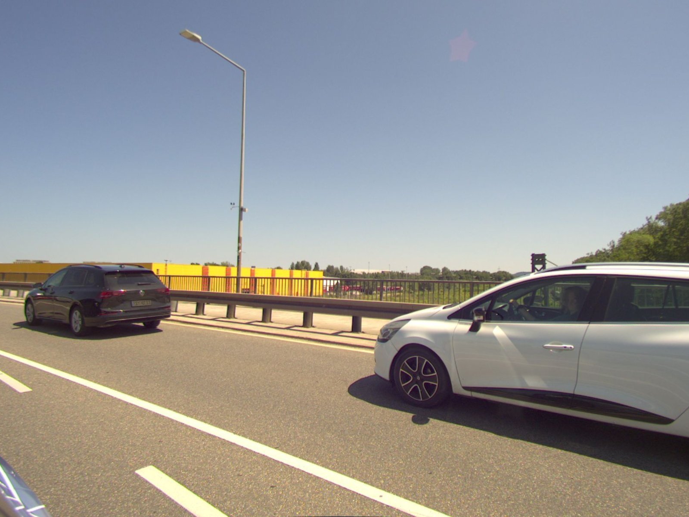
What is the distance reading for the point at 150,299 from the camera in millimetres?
8482

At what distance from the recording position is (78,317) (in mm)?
8781

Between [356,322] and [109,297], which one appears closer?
[109,297]

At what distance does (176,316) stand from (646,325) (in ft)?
26.5

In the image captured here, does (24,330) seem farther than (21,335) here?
Yes

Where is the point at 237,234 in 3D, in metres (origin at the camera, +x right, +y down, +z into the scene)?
(-3.83, -0.85, 15.34)

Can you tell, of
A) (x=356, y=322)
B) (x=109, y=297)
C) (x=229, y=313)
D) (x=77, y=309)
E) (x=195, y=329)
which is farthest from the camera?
(x=229, y=313)

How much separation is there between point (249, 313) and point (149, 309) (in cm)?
442

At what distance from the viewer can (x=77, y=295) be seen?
875 cm

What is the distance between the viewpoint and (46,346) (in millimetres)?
7853

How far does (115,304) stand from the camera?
26.6ft

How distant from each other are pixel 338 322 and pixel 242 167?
7729mm

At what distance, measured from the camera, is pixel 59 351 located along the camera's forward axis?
739cm

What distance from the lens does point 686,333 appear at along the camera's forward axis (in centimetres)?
311

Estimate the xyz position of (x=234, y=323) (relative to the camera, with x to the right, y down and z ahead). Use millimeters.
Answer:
(-2651, 1512, 10333)

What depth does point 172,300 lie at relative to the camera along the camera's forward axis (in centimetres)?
877

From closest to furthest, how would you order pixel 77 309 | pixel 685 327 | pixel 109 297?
1. pixel 685 327
2. pixel 109 297
3. pixel 77 309

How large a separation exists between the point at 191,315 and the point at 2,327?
14.2 ft

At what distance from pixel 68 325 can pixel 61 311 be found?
32cm

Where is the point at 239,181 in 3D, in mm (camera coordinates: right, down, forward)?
(-3773, -2681, 15371)

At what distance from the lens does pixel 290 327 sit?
31.5ft

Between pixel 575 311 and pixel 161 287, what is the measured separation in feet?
24.9

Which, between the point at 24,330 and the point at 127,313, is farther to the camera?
the point at 24,330
